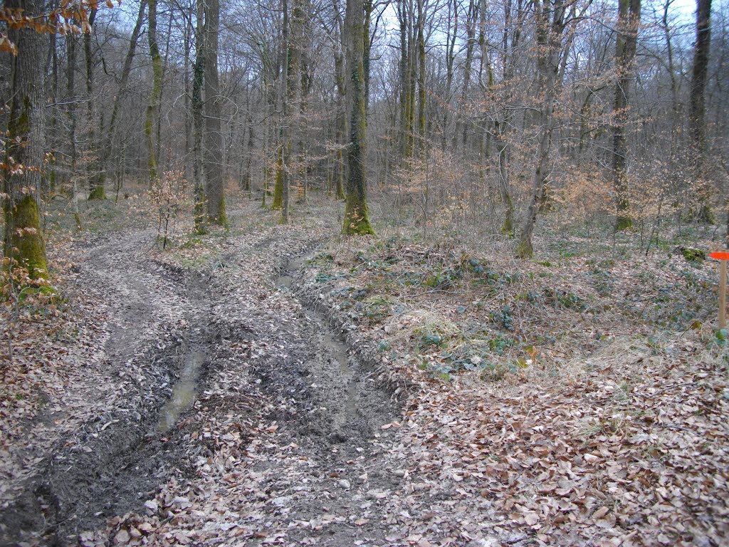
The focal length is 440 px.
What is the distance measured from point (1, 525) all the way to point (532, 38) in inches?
594

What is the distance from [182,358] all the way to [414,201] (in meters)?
10.5

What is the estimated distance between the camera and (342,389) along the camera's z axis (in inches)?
275

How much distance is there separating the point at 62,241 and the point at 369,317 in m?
7.68

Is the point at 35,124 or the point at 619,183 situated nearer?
the point at 35,124

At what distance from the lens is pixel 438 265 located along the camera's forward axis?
10461mm

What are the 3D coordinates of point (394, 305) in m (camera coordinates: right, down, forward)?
(0.63, 0.67, 9.12)

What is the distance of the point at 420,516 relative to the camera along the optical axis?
4.00 meters

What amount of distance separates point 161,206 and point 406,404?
35.4 feet

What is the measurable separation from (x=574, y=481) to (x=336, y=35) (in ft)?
81.4

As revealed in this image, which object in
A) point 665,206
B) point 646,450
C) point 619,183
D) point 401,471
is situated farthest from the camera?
point 619,183

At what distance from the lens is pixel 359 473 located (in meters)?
4.90

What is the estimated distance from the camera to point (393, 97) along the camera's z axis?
3494 centimetres

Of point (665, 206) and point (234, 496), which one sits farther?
point (665, 206)

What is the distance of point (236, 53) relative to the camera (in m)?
19.1

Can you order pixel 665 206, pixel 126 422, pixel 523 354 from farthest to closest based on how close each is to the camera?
pixel 665 206 > pixel 523 354 > pixel 126 422

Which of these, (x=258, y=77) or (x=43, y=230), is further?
(x=258, y=77)

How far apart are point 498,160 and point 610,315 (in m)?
5.88

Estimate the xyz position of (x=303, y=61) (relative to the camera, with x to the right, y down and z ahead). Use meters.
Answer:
(-3.53, -12.30, 25.53)

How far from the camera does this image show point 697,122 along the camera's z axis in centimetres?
1504

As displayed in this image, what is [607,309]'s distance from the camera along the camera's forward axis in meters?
8.43

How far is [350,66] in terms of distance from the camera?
47.8ft

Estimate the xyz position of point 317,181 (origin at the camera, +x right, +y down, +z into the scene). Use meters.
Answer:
(-4.17, -8.06, 38.75)
